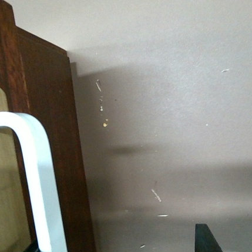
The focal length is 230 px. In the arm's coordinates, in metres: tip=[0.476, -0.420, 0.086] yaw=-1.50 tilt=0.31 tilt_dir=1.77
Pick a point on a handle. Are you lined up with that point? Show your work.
Handle: at (41, 194)
Going straight down, the gripper lands at: (159, 188)
Error right in the image ≈ -0.022 m
Error up in the image ≈ 0.044 m (measured parallel to the ground, though from here the point appears below the landing spot)
Image right, in the arm's axes = (cos(yaw), sin(yaw)) = (cos(-1.50), sin(-1.50)) = (0.071, -0.997)
Image up, in the arm's axes = (-sin(yaw), cos(yaw)) = (0.997, 0.071)
Move = error right * image right + error up * image up = -0.022 * (0.071, -0.997) + 0.044 * (0.997, 0.071) = (0.042, 0.025) m
Goal = tip + move = (0.476, -0.420) + (0.042, 0.025) = (0.518, -0.395) m
Distance to move = sqrt(0.042^2 + 0.025^2) = 0.049 m
Lined up (within 0.02 m)? 0.049 >= 0.02, so no
